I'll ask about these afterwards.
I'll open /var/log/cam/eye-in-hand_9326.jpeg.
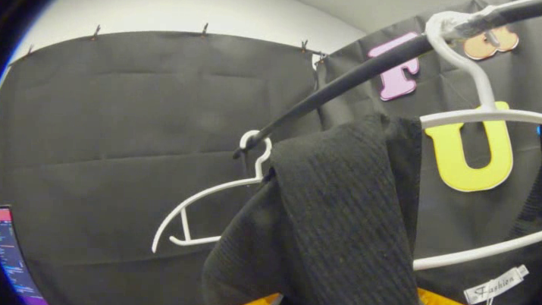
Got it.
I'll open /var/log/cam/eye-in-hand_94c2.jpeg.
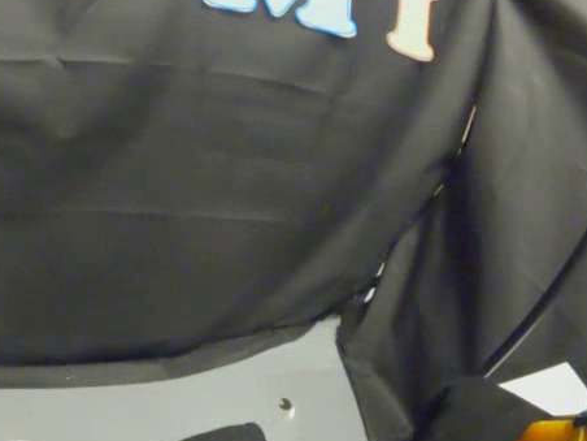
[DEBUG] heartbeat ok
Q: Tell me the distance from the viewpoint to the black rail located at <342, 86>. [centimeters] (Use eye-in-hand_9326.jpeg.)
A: 24.8
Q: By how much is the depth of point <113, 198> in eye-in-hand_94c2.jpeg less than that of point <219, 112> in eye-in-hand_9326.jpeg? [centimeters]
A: 31.7
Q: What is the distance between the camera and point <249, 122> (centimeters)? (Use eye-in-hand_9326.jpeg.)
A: 117.0
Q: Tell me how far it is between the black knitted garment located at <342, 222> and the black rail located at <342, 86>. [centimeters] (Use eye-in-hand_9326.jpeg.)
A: 20.0
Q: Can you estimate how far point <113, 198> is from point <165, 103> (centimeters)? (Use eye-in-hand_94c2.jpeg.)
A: 25.1
